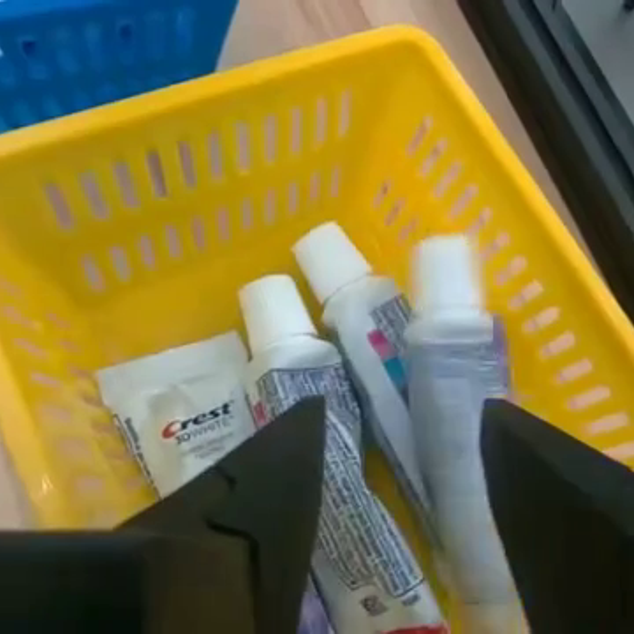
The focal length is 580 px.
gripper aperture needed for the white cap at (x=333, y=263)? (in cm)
I'd estimate 1.5 cm.
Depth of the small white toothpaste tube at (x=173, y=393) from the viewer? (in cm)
Close to 13.7 cm.
